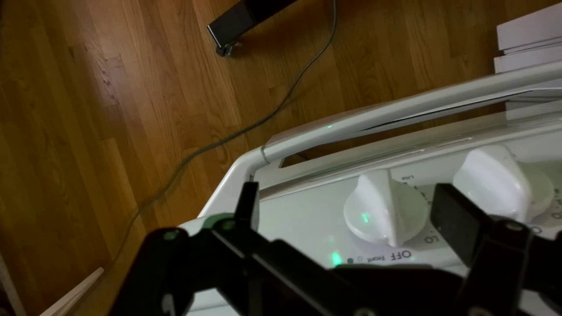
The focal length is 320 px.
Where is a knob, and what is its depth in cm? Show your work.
Pixel: (385, 206)
Edges: (354, 190), (417, 233)
Size in the image = √((417 - 354)² + (233 - 190)²) = 76 px
Physical size ≈ 4.7 cm
Depth = focal length · physical size / size in the image = 320 · 4.7 / 76 = 19.8 cm
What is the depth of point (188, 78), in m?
1.089
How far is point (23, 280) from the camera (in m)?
1.341
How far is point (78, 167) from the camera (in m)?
1.209
